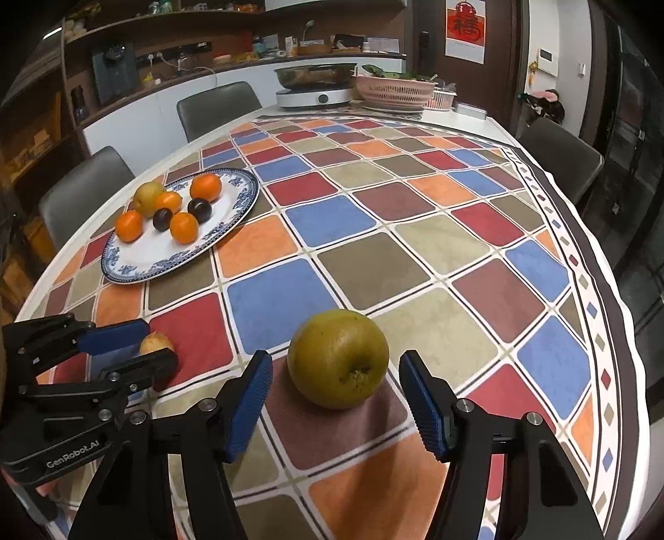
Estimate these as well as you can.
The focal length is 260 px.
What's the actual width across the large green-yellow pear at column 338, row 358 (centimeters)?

roughly 4.6 cm

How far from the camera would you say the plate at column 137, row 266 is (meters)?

Approximately 0.200 m.

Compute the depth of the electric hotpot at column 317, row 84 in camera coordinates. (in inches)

22.7 in, roughly.

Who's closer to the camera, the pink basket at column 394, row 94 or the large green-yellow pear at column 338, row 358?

Pretty sure it's the large green-yellow pear.

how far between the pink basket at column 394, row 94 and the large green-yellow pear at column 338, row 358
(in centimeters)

That's roughly 67.7 cm.

